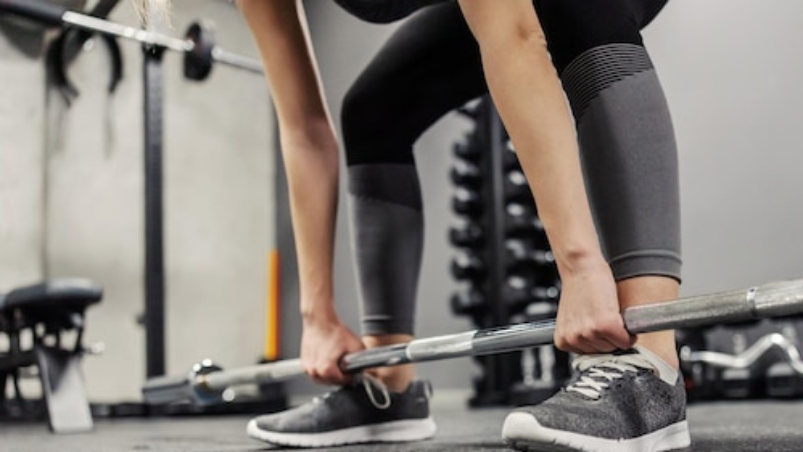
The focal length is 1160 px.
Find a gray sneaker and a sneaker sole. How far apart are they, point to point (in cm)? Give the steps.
Gray sneaker: at (607, 410), depth ≈ 153.3 cm
Sneaker sole: at (589, 444), depth ≈ 150.6 cm
Difference in the image plane ≈ 4.9 cm
Depth difference = 153.3 - 150.6 = 2.7 cm
Distance = √(difference in the image plane² + depth difference²) = √(4.9² + 2.7²) = 5.6 cm
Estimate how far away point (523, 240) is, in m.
3.268
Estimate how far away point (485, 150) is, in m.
3.181
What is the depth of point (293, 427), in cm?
185.0
